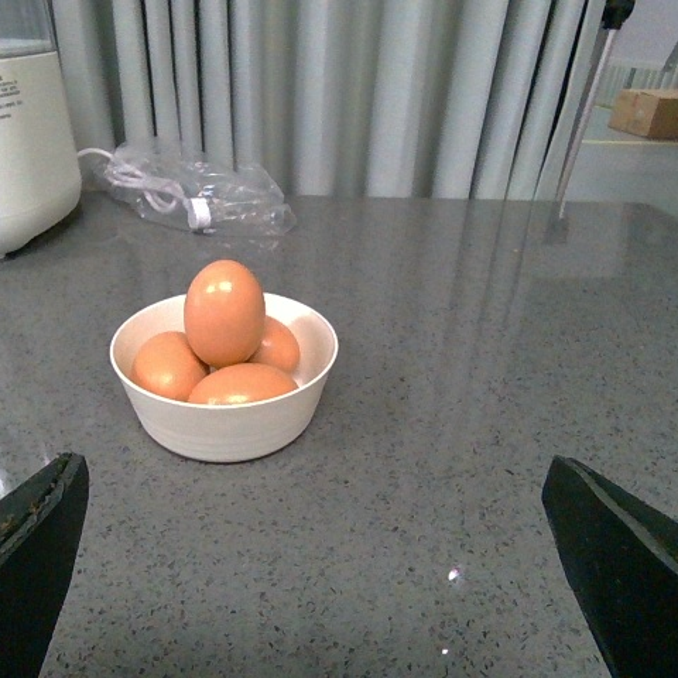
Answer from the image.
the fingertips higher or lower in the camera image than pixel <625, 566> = higher
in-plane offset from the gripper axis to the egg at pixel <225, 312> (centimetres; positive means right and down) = (-2.6, 5.5)
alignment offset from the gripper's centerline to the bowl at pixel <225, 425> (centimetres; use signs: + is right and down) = (-2.5, 9.0)
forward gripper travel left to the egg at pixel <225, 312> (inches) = 6.8
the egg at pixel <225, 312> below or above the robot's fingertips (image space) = above
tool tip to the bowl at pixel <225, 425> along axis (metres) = 0.128
